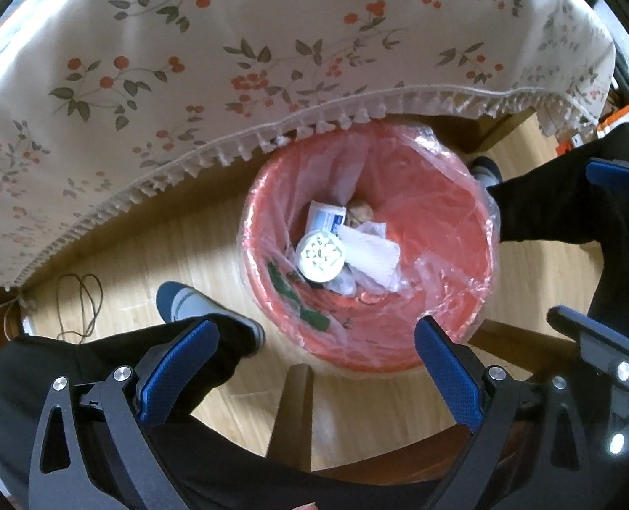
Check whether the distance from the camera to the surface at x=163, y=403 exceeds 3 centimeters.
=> Yes.
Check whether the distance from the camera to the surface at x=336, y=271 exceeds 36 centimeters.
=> Yes.
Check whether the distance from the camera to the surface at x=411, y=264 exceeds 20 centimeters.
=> Yes.
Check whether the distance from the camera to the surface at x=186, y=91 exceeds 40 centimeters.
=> No.
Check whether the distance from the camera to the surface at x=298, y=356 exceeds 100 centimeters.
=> No.
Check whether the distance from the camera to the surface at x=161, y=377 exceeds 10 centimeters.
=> No.
